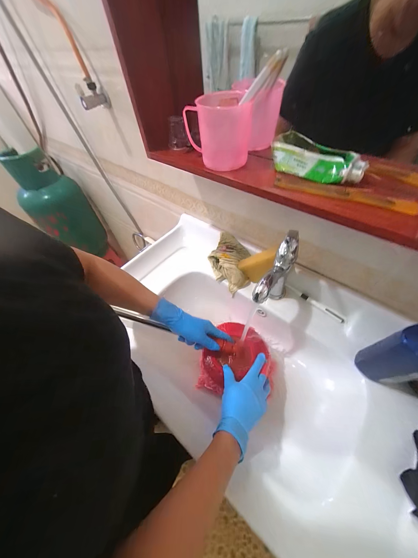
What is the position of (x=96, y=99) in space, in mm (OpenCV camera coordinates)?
(-322, -512, 568)

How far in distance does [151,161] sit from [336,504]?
36.45 inches

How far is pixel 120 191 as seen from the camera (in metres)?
0.954

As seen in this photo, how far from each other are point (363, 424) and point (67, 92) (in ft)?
4.239

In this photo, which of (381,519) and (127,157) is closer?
(381,519)

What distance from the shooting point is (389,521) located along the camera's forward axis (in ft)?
0.983

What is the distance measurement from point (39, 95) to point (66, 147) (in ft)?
0.757

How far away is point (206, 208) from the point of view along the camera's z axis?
62.6 cm

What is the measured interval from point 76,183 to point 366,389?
163.4cm

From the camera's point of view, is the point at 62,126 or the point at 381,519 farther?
the point at 62,126

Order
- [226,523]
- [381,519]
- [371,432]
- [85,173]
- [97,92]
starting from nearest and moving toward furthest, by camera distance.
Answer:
[381,519] < [371,432] < [97,92] < [226,523] < [85,173]

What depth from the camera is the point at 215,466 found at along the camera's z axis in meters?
0.293

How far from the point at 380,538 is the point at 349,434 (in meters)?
0.126

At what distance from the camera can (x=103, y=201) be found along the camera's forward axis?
119.7 cm

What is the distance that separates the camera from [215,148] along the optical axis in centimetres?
37.0

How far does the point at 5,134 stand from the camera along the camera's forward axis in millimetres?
1254

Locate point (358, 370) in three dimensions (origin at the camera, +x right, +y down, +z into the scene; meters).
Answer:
(0.328, 0.201, 0.435)

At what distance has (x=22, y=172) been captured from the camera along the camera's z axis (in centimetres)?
99.0

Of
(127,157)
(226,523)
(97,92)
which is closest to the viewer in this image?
(97,92)

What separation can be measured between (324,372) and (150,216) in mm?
896

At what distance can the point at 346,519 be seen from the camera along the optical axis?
0.312 meters

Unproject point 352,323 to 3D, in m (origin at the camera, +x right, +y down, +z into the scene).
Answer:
(0.344, 0.107, 0.477)

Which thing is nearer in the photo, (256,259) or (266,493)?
(266,493)
